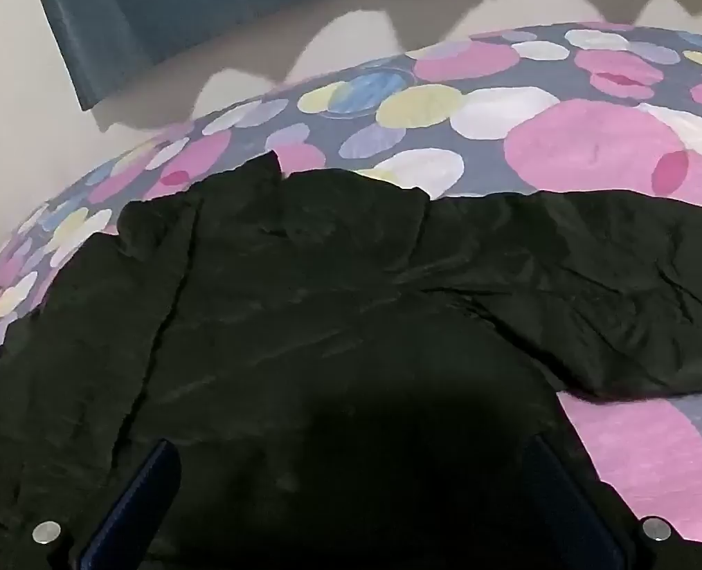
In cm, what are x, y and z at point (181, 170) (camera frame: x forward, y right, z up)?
(54.5, -23.4, 16.2)

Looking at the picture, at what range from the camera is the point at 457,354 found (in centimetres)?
17.7

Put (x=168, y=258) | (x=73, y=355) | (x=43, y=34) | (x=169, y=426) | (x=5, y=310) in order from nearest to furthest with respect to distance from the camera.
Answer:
(x=169, y=426)
(x=73, y=355)
(x=168, y=258)
(x=5, y=310)
(x=43, y=34)

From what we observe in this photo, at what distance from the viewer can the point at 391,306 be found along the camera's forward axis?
0.210 m

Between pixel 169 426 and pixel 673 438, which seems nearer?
pixel 673 438

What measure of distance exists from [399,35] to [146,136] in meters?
0.579

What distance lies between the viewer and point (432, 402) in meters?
0.165

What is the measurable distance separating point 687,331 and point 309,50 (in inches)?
30.31

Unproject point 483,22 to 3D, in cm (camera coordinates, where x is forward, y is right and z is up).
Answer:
(65.1, 24.0, 48.9)

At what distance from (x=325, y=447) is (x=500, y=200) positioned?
0.185 metres

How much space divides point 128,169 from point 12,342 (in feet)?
1.318

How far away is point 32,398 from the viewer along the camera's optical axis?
256mm

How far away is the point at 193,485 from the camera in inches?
6.66

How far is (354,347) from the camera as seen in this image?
0.653 ft

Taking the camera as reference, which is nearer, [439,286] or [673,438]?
[673,438]

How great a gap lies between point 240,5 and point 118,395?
0.628m

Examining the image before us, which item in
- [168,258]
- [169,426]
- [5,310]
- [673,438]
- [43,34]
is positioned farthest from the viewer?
[43,34]

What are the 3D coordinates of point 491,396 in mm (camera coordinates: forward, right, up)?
(157, 55, -43)

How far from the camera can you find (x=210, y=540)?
14.7cm

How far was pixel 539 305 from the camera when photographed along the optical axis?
0.601 feet

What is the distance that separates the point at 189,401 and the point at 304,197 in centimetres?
17.1

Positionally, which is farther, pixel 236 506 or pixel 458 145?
pixel 458 145

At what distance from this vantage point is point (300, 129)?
0.501 meters
